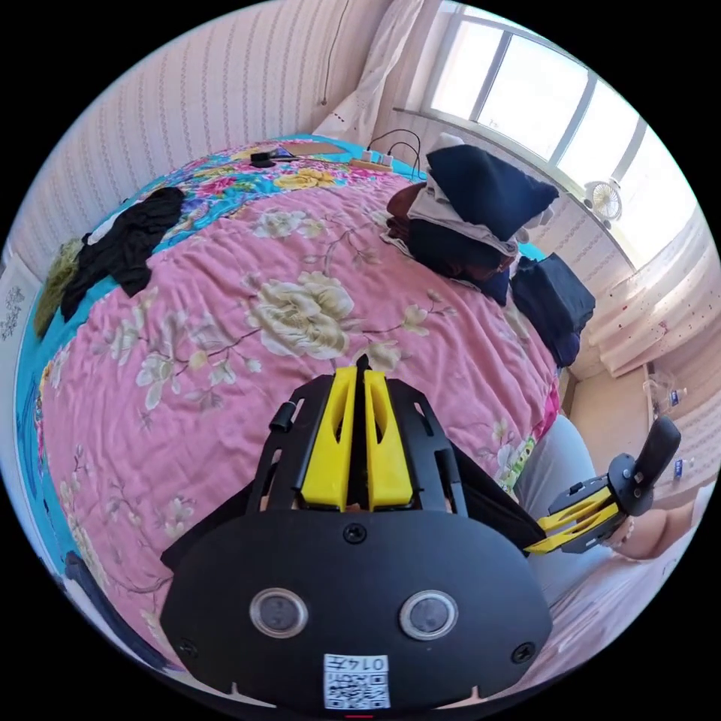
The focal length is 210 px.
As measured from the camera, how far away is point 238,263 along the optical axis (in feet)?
1.050

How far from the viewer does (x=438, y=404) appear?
280 mm

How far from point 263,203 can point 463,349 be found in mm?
578

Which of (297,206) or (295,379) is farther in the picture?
(297,206)

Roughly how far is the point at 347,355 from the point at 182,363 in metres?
0.253

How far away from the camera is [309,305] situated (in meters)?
0.317

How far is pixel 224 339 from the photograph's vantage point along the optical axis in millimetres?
276

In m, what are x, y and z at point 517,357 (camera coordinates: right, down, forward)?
(0.290, -0.020, 0.336)

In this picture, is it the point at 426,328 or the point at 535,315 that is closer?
the point at 426,328

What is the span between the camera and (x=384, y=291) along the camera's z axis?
13.58 inches

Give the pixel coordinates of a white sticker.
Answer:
(357,680)

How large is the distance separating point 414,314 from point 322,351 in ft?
0.522

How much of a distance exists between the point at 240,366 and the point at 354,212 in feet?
1.429

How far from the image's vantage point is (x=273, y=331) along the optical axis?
0.296 m

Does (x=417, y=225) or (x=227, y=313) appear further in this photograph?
(x=417, y=225)

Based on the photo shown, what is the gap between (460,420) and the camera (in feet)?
0.909

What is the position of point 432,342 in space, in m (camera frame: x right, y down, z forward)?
(0.106, -0.040, 0.313)

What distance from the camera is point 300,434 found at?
0.260ft
